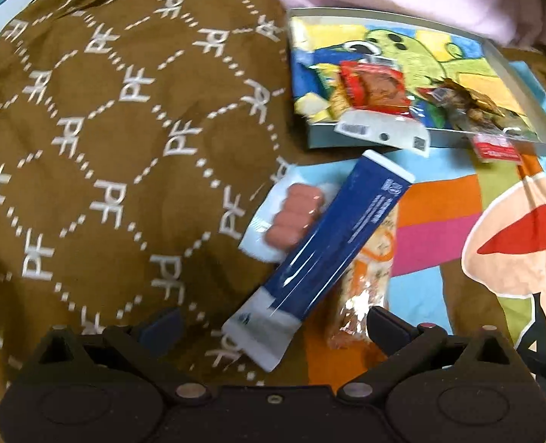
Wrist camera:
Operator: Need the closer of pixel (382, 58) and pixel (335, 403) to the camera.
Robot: That's pixel (335, 403).
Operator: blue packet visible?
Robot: Yes
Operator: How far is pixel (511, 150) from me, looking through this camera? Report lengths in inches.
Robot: Looks like 7.9 inches.
